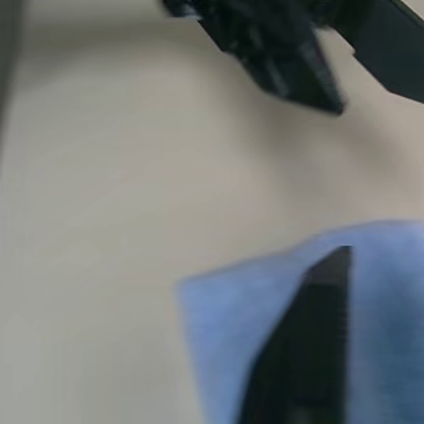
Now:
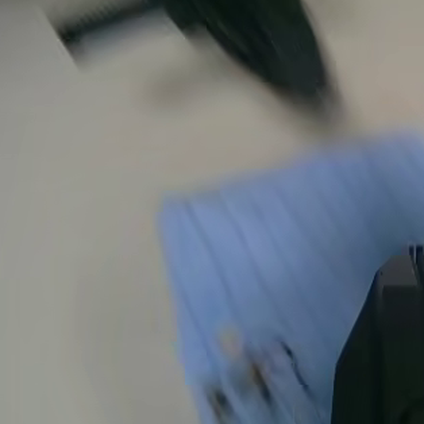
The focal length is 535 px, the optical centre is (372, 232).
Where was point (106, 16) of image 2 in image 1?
moved
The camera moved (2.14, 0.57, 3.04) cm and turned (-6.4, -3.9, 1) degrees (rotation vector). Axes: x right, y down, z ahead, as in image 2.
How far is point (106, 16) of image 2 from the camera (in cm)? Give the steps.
In image 1: it moved, so can't triangulate
Estimated depth ~ 24.0 cm
